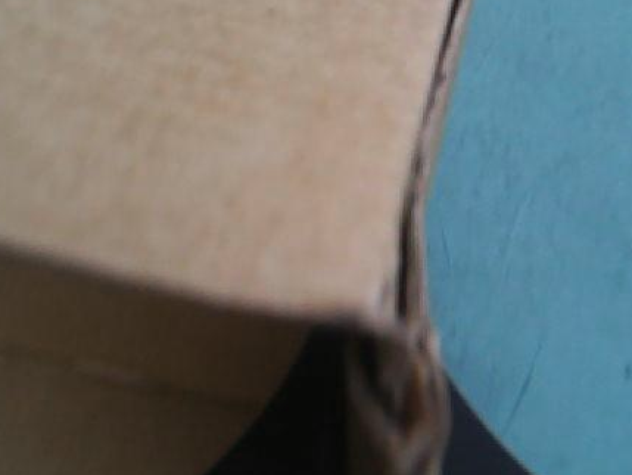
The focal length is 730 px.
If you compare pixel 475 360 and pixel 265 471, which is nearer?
pixel 265 471

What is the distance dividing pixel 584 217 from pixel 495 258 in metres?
0.03

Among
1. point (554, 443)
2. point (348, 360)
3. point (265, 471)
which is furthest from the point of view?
point (554, 443)

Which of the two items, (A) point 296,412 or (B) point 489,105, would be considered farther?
(B) point 489,105

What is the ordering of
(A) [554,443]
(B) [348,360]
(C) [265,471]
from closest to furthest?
(C) [265,471] → (B) [348,360] → (A) [554,443]

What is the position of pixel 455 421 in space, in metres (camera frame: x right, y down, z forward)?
(0.017, 0.023, 0.091)

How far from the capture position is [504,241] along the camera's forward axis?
249 millimetres

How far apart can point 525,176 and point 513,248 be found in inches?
1.03

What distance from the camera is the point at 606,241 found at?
0.813 feet

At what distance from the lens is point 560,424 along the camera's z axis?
24.1cm

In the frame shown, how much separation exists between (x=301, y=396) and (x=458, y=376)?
0.518ft

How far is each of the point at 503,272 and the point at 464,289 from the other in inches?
0.58

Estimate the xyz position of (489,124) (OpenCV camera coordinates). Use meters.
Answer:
(0.062, -0.040, 0.255)

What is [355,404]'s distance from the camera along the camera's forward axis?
0.337 ft

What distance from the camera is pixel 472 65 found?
25.8cm

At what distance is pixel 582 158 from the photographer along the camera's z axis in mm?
252

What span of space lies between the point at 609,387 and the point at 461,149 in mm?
93

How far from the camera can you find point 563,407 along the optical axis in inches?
9.51

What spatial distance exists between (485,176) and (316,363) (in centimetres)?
16.3

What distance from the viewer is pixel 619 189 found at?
0.25 metres

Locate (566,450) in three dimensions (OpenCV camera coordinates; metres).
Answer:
(0.082, 0.069, 0.240)

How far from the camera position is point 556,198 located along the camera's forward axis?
0.25 meters

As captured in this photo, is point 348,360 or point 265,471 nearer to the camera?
point 265,471
